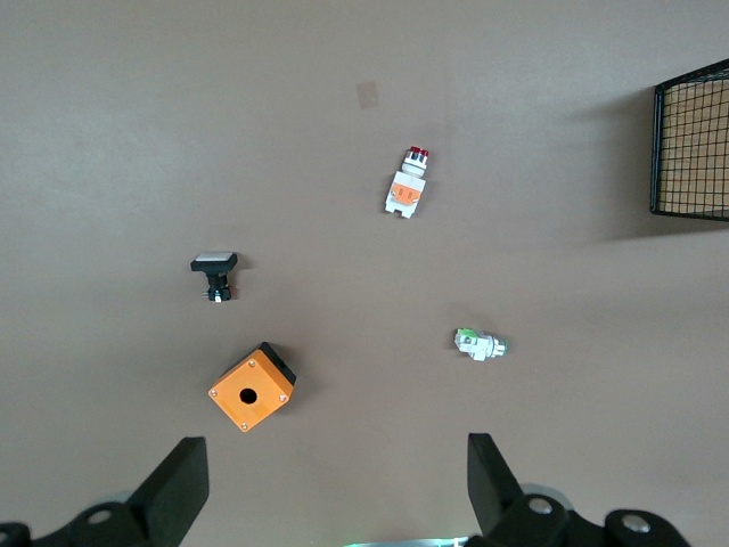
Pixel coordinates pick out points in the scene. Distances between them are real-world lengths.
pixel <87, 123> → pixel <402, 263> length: 16.9 in
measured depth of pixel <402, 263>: 22.7 in
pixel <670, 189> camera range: 21.5 in
